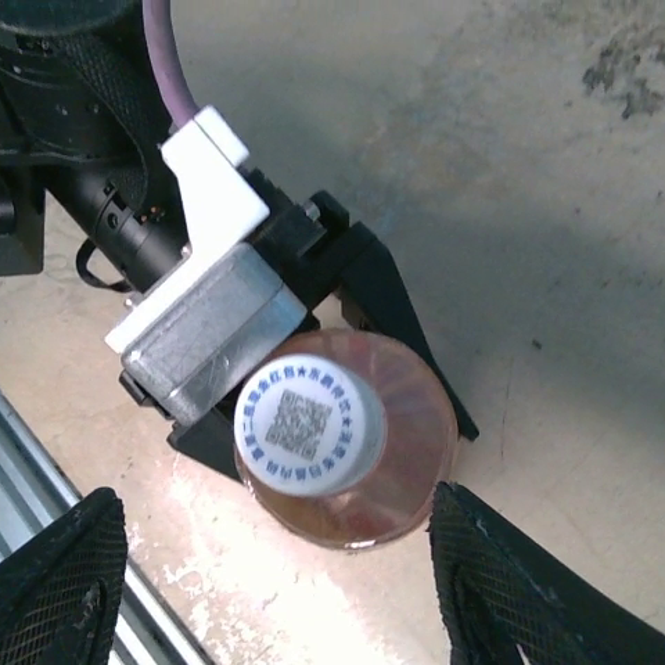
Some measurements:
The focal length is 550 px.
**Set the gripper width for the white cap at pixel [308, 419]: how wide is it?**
3.2 cm.

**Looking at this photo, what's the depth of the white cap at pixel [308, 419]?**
11.3 cm.

